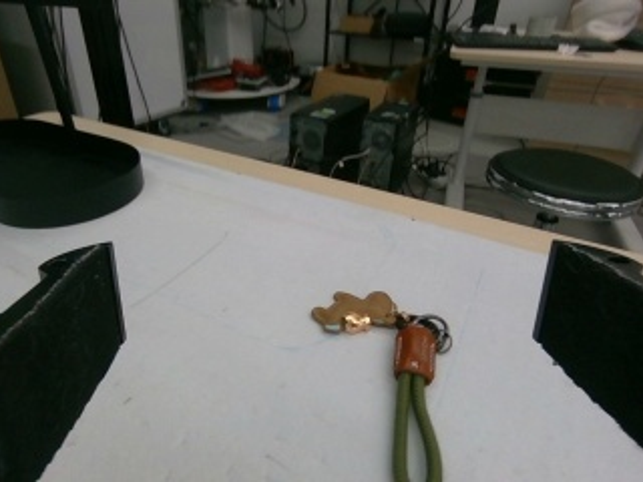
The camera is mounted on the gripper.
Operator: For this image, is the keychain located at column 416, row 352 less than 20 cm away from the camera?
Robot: no
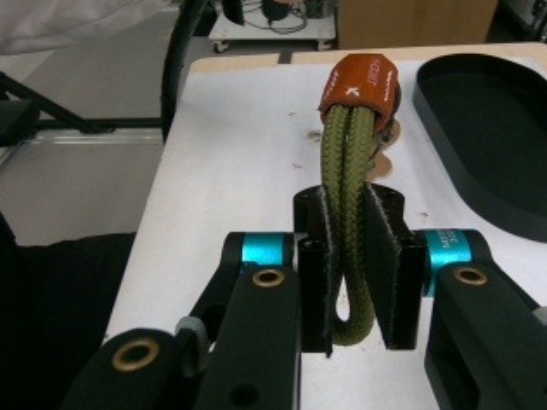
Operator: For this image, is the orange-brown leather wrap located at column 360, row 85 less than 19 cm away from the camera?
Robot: yes
